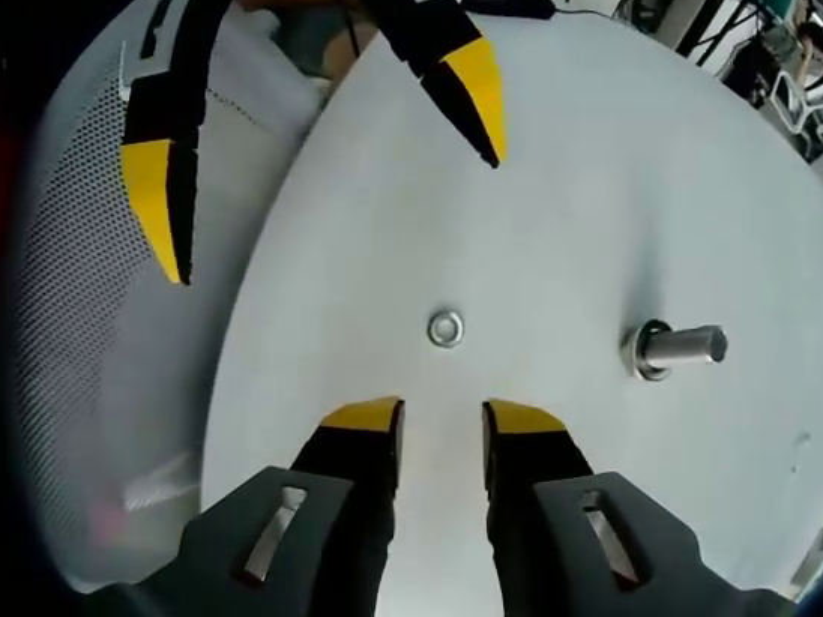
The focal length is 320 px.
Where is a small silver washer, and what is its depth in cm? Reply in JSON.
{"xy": [445, 325], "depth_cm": 16.5}
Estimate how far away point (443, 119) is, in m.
0.203
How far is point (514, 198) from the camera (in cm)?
18.5
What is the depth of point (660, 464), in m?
0.136
